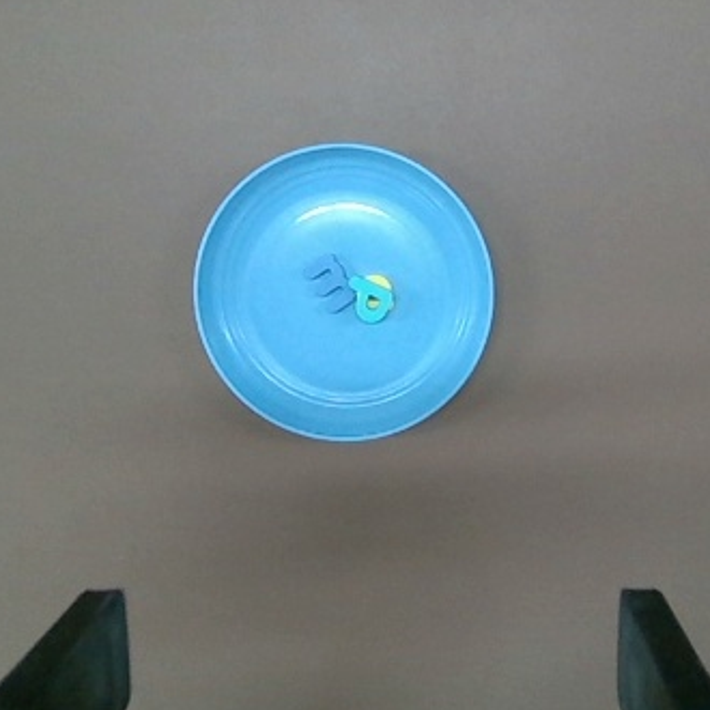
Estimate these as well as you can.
how far to strafe and how far to raise or lower to aim at the blue plate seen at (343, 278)
Reply in plain English.
Correction is 4.8 cm to the left and 3.7 cm up.
How far ahead along the tool axis is the blue plate from the TCP? Reply in plain English.
Around 40.4 cm to go.
